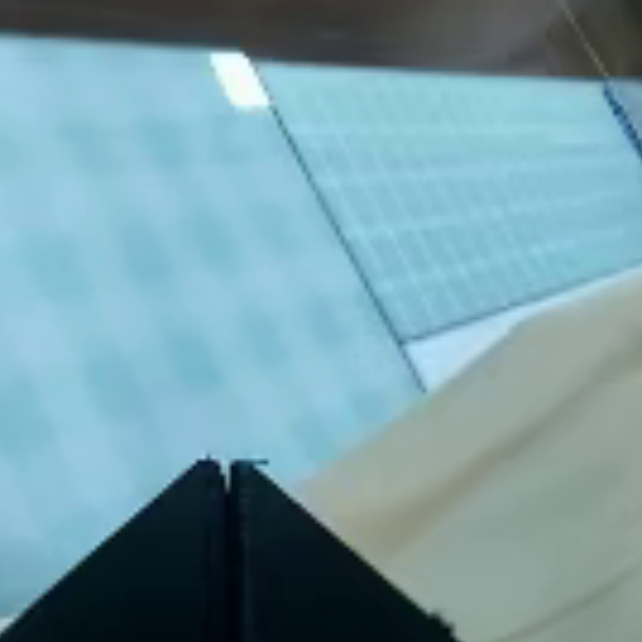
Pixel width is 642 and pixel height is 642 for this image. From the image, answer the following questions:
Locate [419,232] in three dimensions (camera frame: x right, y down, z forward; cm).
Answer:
(8.5, -7.8, 101.5)

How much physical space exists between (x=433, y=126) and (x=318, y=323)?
38.6cm

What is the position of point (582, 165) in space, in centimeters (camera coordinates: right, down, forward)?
(31.7, -19.0, 142.8)

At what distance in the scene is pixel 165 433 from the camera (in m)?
0.656

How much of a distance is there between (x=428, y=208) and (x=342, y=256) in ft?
0.596

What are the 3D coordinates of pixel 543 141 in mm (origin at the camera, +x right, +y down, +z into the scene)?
(259, -210, 1364)

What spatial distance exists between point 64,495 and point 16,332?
91mm

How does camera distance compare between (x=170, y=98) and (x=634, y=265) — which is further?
(x=634, y=265)

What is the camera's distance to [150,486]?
62.7cm

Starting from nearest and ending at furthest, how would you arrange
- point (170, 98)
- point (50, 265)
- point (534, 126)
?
point (50, 265), point (170, 98), point (534, 126)

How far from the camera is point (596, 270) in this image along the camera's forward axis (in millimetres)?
1296

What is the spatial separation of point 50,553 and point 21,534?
1.8cm

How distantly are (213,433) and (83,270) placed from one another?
0.124 metres

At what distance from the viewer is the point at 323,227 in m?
0.894

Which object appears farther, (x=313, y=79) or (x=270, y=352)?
(x=313, y=79)

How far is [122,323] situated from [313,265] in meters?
0.224

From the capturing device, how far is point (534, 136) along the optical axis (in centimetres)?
134.5

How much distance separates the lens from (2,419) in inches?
22.40

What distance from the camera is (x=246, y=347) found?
2.465 ft

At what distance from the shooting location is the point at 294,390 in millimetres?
772

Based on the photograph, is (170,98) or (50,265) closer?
(50,265)

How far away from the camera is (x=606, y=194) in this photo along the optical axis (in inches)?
56.98

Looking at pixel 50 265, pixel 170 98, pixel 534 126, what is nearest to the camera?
pixel 50 265
